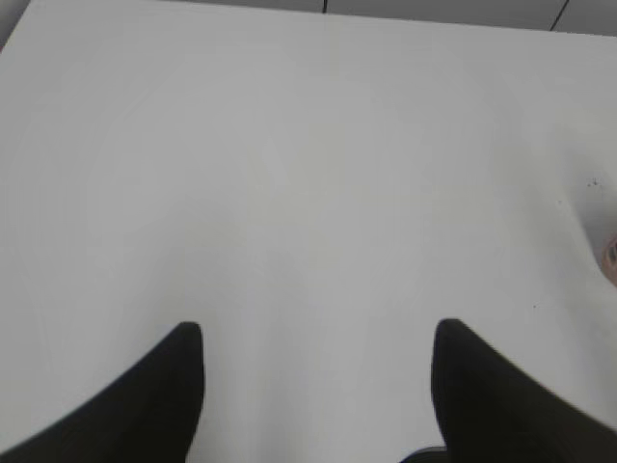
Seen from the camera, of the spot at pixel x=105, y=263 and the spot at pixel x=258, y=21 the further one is the spot at pixel x=258, y=21.
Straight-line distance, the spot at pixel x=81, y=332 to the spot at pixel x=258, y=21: 0.494 m.
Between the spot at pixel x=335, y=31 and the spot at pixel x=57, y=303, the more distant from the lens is the spot at pixel x=335, y=31.
